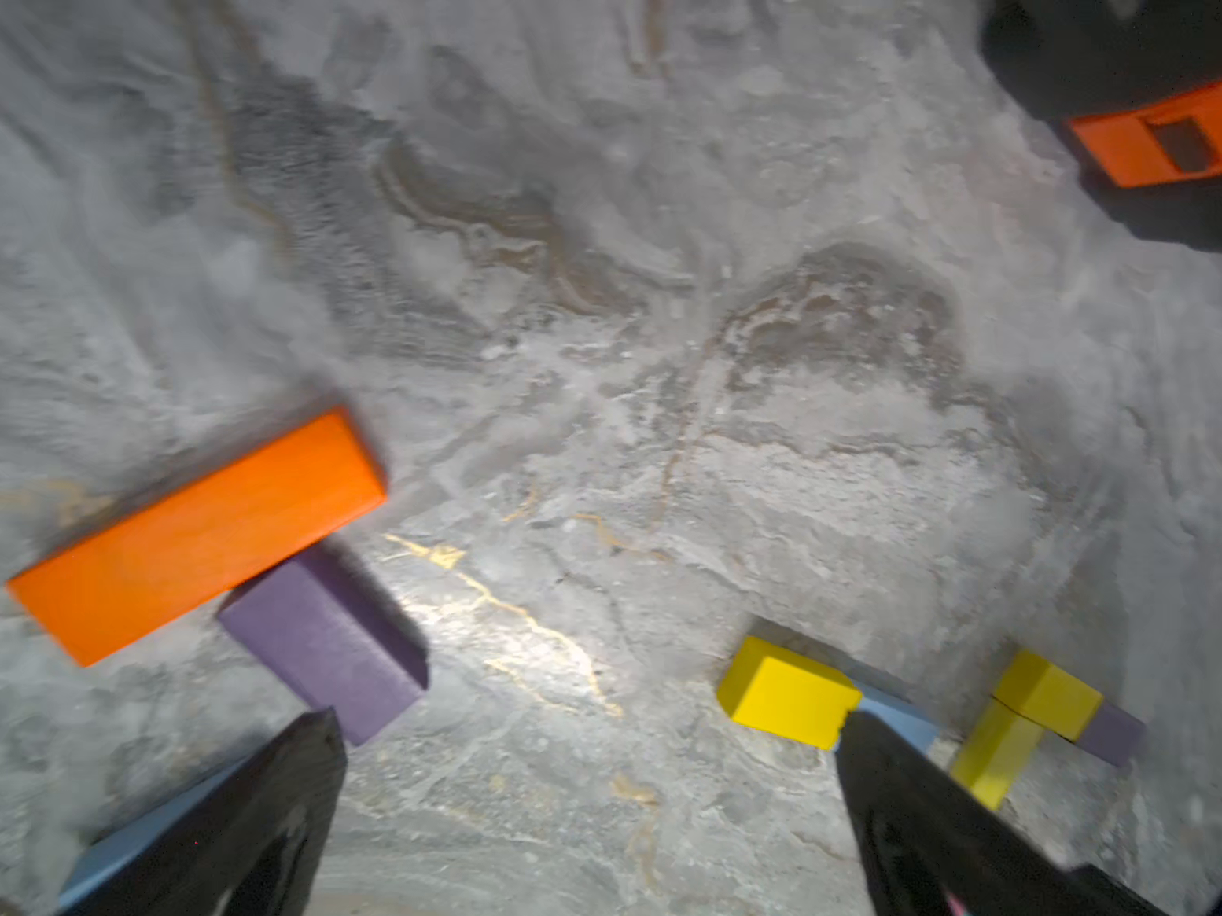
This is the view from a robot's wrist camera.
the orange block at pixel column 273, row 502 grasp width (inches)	1.1
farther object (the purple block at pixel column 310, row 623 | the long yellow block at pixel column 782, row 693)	long yellow block
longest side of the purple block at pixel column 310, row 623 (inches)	2.3
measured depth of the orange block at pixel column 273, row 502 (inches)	5.8
